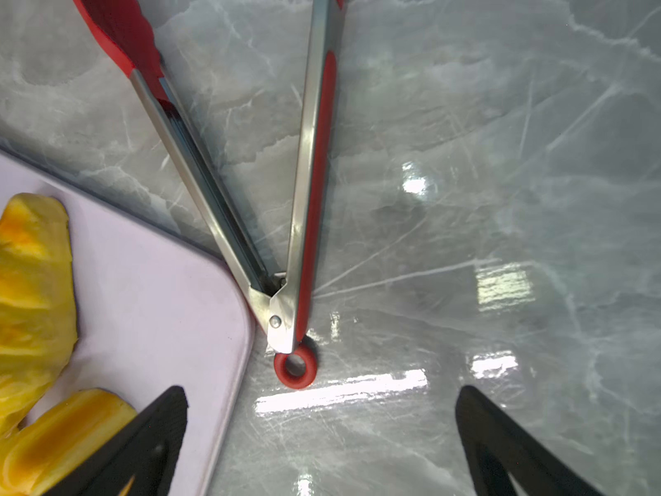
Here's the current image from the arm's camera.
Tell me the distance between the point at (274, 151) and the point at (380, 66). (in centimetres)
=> 6.1 centimetres
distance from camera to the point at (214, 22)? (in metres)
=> 0.138 metres
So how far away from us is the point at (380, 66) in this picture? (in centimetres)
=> 12.3 centimetres
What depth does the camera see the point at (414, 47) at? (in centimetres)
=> 11.9 centimetres
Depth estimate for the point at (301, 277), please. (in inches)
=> 5.0 inches
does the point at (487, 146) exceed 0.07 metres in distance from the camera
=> yes
